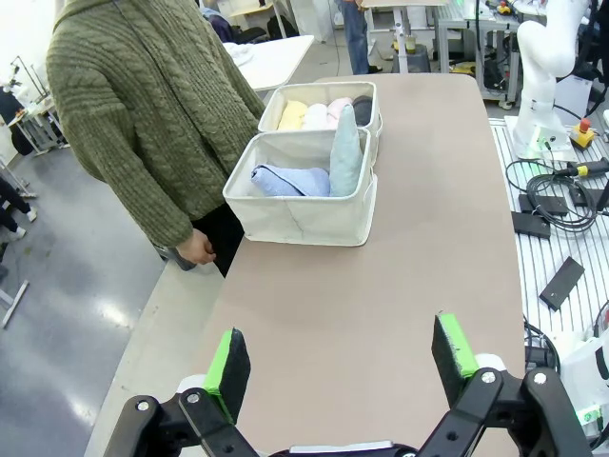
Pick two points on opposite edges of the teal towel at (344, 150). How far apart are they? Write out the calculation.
Real size ≈ 5.8 cm
Endpoints: (332, 150), (361, 151)
Apparent size = √((361 − 332)² + (151 − 150)²) = 29 px
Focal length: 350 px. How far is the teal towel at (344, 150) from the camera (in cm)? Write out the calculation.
Depth = focal length × real size / apparent size = 350 × 5.8 / 29 = 70.0 cm
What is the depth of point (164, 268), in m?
2.02
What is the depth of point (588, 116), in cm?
185.3
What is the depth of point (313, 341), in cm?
59.3
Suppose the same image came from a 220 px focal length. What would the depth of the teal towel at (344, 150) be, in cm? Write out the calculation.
Depth = focal length × real size / apparent size = 220 × 5.8 / 29 = 44.0 cm
